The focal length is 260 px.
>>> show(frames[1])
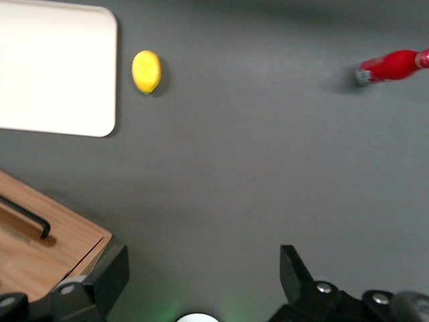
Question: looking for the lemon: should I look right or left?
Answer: left

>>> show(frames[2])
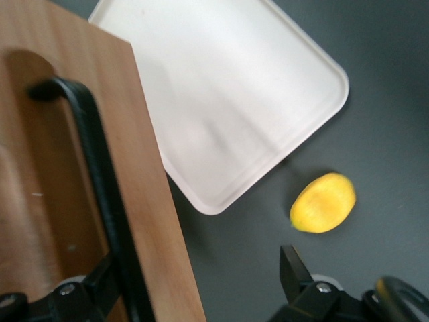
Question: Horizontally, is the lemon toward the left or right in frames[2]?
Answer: right

